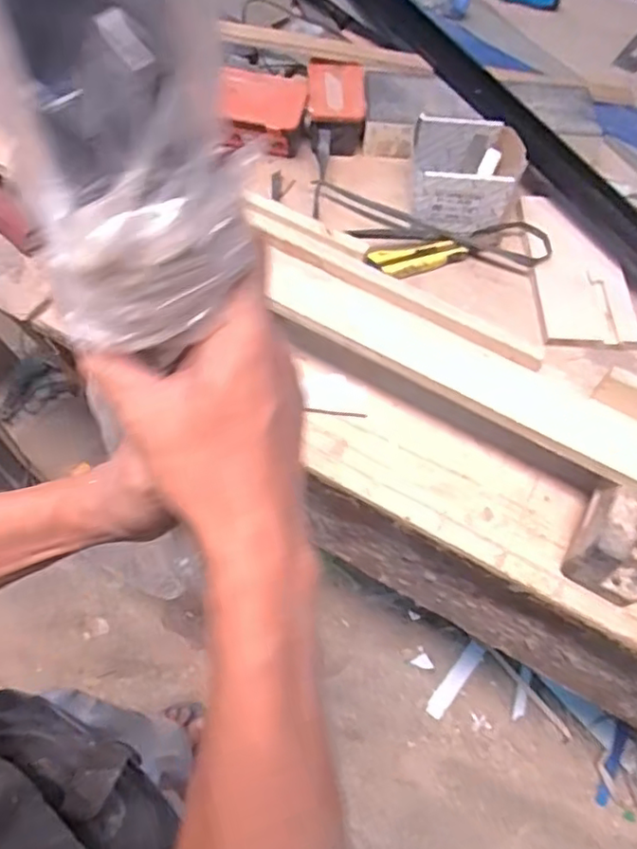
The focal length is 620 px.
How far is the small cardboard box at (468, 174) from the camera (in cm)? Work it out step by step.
Endpoints: (468, 118), (468, 235)
Actual size ≈ 15.6 cm
Size in pixels = 235 - 118 = 117 px
Distance = focal length * actual size / size in pixels = 620 * 15.6 / 117 = 82.7 cm
